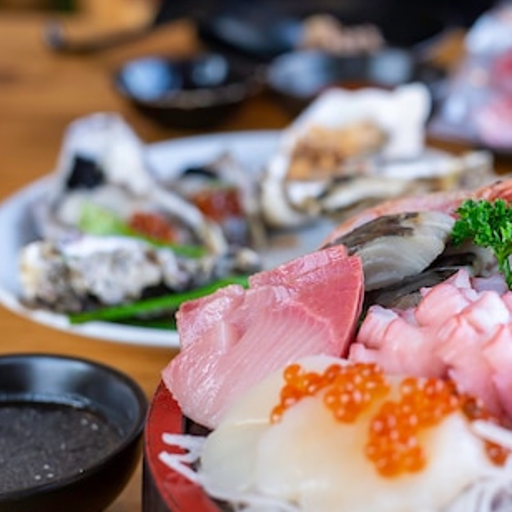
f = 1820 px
As the crow flies, the oyster shell at <359, 157> to the black sauce dish at <346, 73> is 16.2cm.
From the lens, the black sauce dish at <346, 73> is about 103.1cm away.
Depth comparison of the red tuna slice at <263, 329> and the oyster shell at <359, 157>: the farther is the oyster shell.
In this image, the depth of pixel <215, 376> is roughly 52.4cm.
Pixel <98, 300> has a depth from the camera of 71.8cm.
